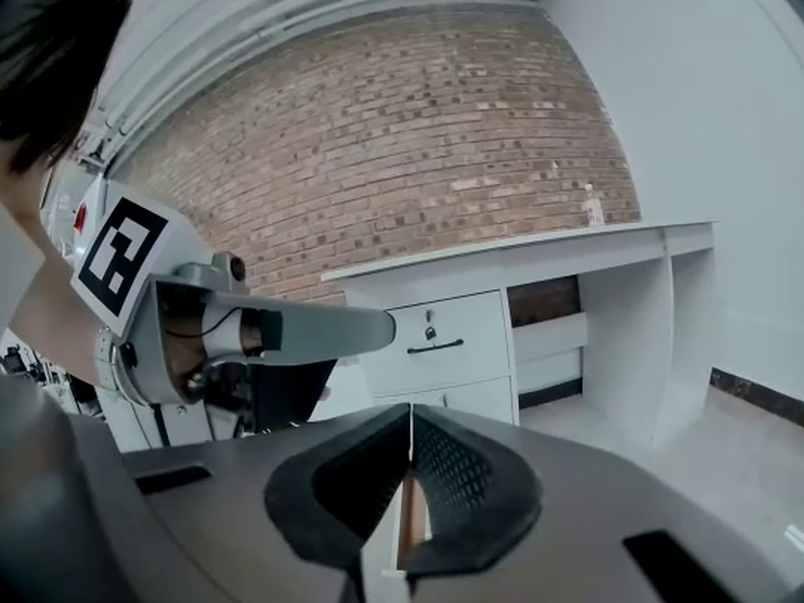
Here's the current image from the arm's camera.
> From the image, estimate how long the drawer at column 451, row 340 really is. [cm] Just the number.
30.4
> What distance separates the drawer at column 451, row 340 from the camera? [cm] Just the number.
45.3
